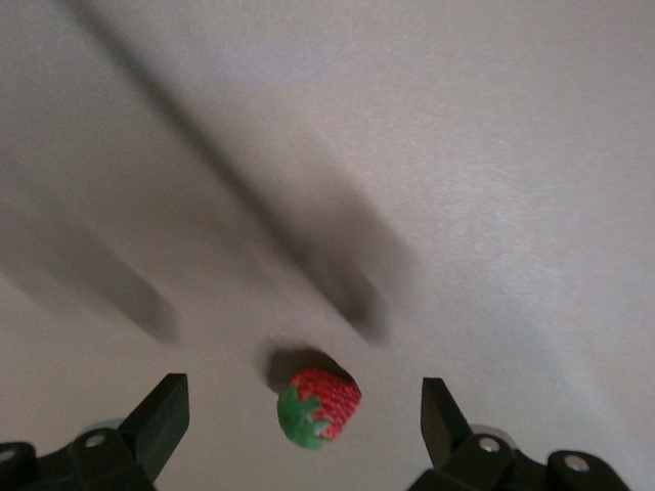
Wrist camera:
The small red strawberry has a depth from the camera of 6 inches.
